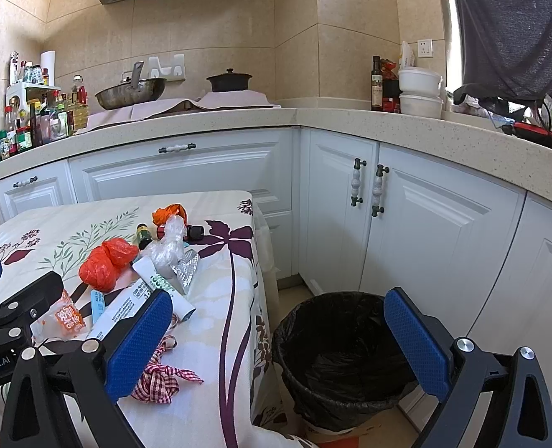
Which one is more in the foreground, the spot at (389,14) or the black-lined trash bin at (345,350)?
Pretty sure it's the black-lined trash bin at (345,350).

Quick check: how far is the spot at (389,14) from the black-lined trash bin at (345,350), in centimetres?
Looks like 134.0 centimetres.

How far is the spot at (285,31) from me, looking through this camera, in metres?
It's 1.023 metres away.

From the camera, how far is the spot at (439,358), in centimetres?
6.1 centimetres or so.

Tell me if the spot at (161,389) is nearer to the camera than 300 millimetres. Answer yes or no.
Yes.

